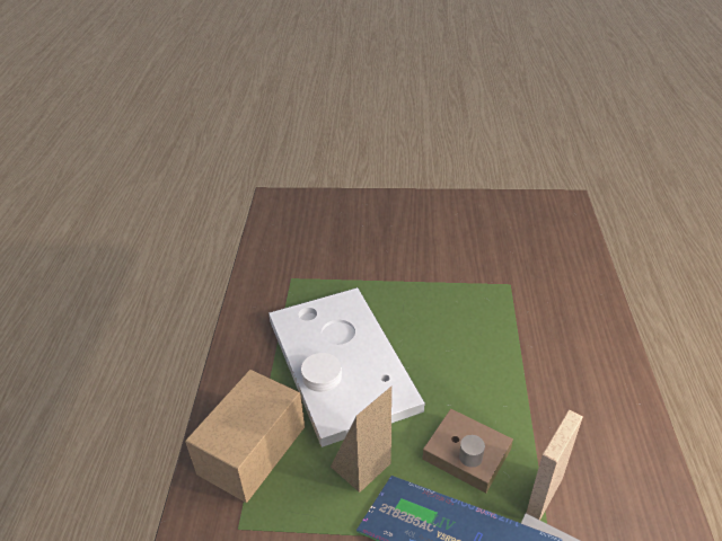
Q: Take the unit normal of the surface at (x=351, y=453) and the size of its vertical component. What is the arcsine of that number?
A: 0°
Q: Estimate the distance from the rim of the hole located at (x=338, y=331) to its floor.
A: 0.5 cm
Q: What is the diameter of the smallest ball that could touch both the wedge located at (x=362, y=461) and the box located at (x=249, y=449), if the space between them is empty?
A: 5.0 cm
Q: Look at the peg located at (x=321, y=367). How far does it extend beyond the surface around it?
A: 1.5 cm
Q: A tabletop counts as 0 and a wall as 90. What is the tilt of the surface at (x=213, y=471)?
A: 90°
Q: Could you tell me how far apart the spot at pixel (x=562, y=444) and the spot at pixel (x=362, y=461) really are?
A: 18.2 cm
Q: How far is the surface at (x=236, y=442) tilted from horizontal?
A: 0°
